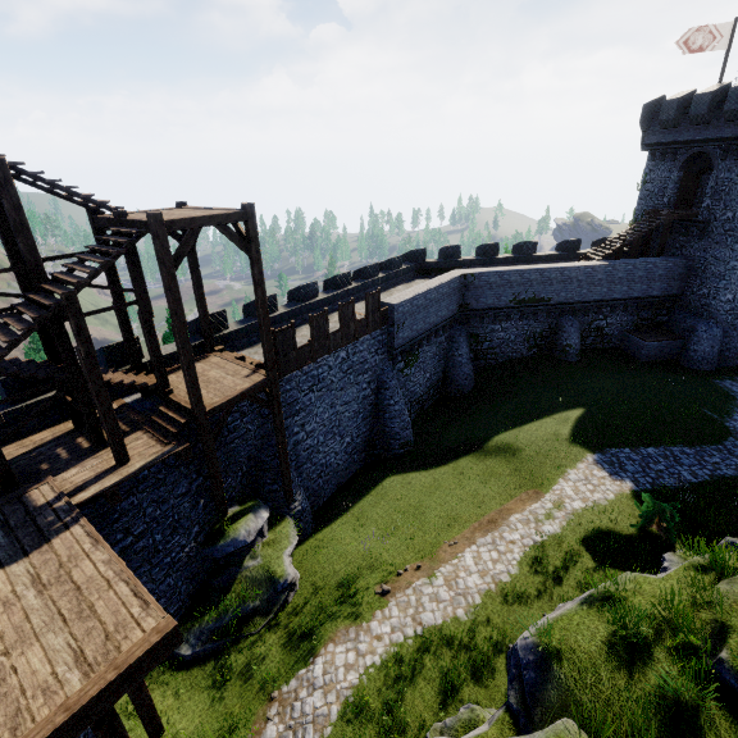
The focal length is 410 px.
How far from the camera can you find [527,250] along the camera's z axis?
3154cm

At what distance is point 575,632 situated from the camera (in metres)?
8.56

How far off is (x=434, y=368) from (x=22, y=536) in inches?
911

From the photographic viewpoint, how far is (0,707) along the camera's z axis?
645 centimetres

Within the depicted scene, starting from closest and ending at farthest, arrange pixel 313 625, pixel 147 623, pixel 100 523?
pixel 147 623 < pixel 100 523 < pixel 313 625

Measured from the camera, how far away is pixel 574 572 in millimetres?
14693

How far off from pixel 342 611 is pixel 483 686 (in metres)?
4.71

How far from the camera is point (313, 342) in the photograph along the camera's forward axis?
17.8 metres

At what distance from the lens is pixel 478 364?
31.0m

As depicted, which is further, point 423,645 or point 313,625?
point 313,625

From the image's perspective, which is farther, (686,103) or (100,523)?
(686,103)

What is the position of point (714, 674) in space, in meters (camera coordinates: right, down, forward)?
(5.99, 5.29, 7.44)

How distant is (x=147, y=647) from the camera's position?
7.18 m

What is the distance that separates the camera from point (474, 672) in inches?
470

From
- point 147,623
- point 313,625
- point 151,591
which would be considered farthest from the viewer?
point 313,625

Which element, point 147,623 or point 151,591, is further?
point 151,591

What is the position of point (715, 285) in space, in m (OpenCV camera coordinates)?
(23.04, -5.63, 27.66)

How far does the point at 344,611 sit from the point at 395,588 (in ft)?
6.18

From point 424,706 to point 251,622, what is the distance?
20.4 ft

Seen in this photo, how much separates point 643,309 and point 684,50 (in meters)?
16.7

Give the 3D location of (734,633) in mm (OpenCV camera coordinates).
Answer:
(6642, 4797, 7771)

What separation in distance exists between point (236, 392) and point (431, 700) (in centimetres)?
1054

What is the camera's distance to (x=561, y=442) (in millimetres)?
21745
